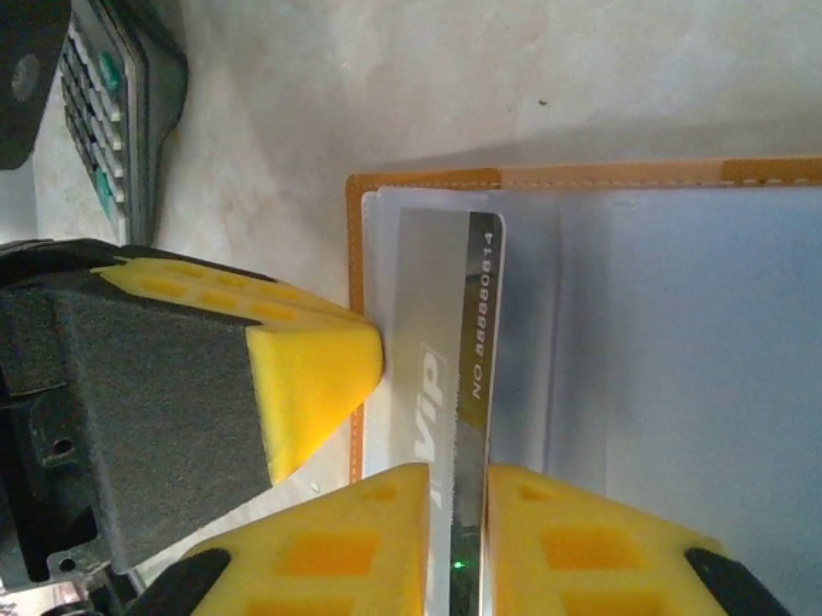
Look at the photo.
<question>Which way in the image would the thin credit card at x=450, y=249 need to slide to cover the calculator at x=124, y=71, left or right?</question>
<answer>left</answer>
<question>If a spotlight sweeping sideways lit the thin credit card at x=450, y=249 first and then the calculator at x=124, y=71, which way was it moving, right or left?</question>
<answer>left</answer>
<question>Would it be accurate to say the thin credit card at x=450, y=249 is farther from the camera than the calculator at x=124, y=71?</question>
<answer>no</answer>
